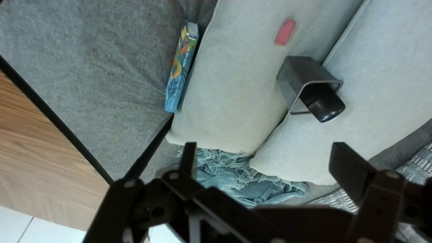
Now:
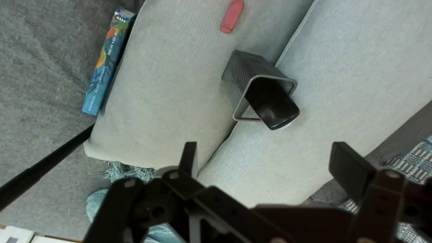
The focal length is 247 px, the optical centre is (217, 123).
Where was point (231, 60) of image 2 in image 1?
[284, 65]
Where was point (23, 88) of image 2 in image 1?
[115, 92]
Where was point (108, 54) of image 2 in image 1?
[182, 66]
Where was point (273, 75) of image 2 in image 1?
[322, 79]
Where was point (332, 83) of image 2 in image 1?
[375, 81]
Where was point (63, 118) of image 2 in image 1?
[145, 113]
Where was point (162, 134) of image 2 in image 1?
[228, 125]
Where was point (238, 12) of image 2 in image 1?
[290, 29]
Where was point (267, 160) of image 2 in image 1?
[318, 142]
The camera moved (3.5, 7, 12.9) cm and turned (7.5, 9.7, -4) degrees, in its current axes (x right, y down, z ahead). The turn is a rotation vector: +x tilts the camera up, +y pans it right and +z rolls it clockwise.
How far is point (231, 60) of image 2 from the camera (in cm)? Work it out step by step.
Match in image 1: (284, 65)
Lens distortion: small
Without the rotation = (284, 65) rotated by (-7.5, -9.7, 4) degrees = (242, 103)
Disparity in y = 103 − 60 = 43 px
Pixels from centre = 103 − 123 = -20 px
Depth = (focal length × move down − pixels from centre × move ahead) / disparity = (247 × 7 − (-20) × 12.9) / 43 = (1729 − (-258)) / 43 = 1987 / 43 = 46.2 cm
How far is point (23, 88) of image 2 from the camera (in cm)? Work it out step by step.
Match in image 1: (115, 92)
Lens distortion: small
Without the rotation = (115, 92) rotated by (-7.5, -9.7, 4) degrees = (65, 114)
Disparity in x = 65 − 23 = 42 px
Pixels from centre = 65 − 217 = -152 px
Depth = (focal length × move right − pixels from centre × move ahead) / disparity = (247 × 3.5 − (-152) × 12.9) / 42 = (864.5 − (-1960.8)) / 42 = 2825.3 / 42 = 67.3 cm
